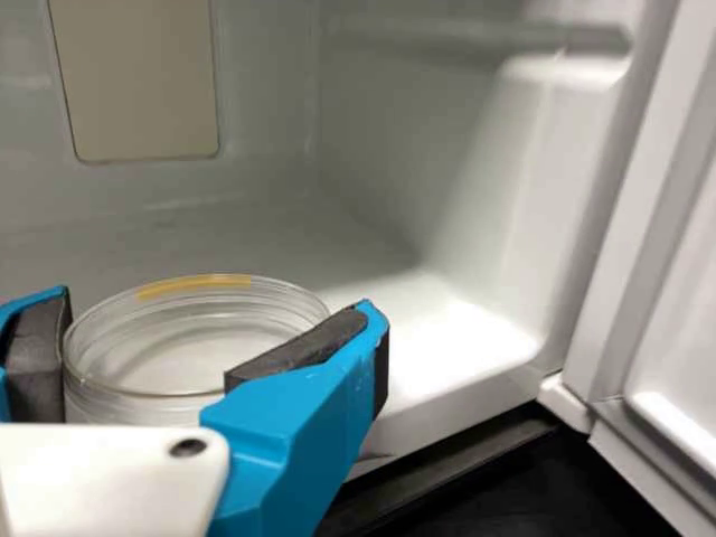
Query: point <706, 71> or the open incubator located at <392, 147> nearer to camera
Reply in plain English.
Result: Point <706, 71> is nearer the lens.
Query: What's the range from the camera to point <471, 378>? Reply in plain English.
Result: 24.2 centimetres.
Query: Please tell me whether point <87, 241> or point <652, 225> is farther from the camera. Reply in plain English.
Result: Point <87, 241> is further away.
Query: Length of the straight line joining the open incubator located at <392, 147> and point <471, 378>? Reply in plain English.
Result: Best guess: 17.3 centimetres.
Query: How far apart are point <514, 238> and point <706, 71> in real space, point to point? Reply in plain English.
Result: They're about 10.8 centimetres apart.
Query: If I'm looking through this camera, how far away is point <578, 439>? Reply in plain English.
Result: The depth is 28.7 centimetres.
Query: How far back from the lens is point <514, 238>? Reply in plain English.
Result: Around 25.9 centimetres.
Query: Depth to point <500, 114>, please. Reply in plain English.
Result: The camera is 25.5 centimetres from point <500, 114>.
